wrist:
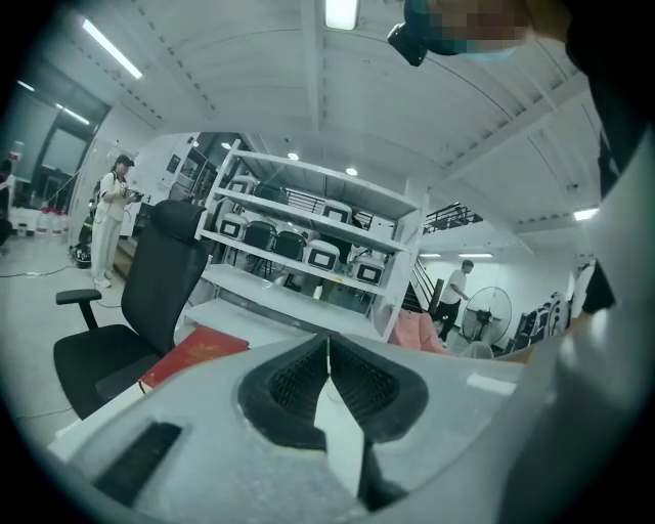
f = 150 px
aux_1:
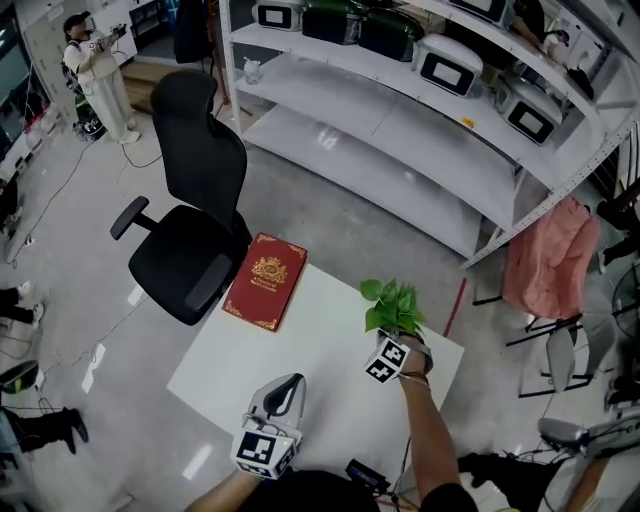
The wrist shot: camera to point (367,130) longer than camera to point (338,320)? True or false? true
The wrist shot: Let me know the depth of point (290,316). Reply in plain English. Approximately 189 centimetres.
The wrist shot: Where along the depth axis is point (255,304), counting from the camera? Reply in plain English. 188 centimetres.
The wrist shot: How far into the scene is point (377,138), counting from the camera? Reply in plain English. The camera is 184 centimetres from point (377,138).
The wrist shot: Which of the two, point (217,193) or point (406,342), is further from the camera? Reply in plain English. I'd go with point (406,342).
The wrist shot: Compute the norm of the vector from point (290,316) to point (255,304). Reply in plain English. About 49 centimetres, straight-line.
